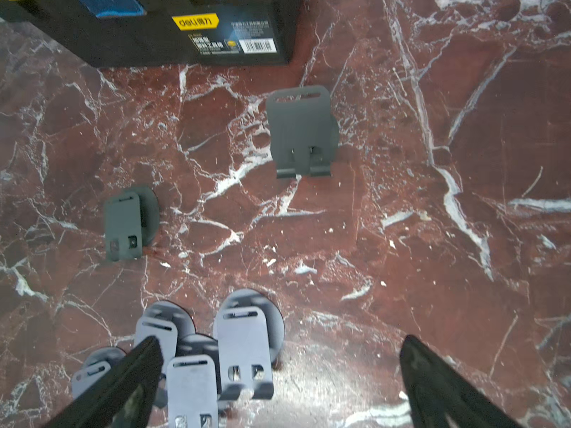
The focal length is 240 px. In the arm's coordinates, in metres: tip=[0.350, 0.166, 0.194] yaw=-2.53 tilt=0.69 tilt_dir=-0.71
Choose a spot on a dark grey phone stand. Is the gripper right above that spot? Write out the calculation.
Dark grey phone stand: pixel (304, 127)
Going straight down, the gripper lands at: (311, 292)
Error right in the image ≈ 0.001 m
Error up in the image ≈ 0.150 m
Image right, in the arm's axes = (cos(yaw), sin(yaw)) = (cos(-2.53), sin(-2.53)) = (-0.819, -0.574)
Image up, in the arm's axes = (-sin(yaw), cos(yaw)) = (0.574, -0.819)
Move = error right * image right + error up * image up = 0.001 * (-0.819, -0.574) + 0.150 * (0.574, -0.819) = (0.085, -0.123) m
Target = tip + move = (0.350, 0.166) + (0.085, -0.123) = (0.435, 0.043) m
Length of the move = sqrt(0.085^2 + (-0.123)^2) = 0.150 m
Lined up (within 0.02 m)? 0.150 >= 0.02, so no
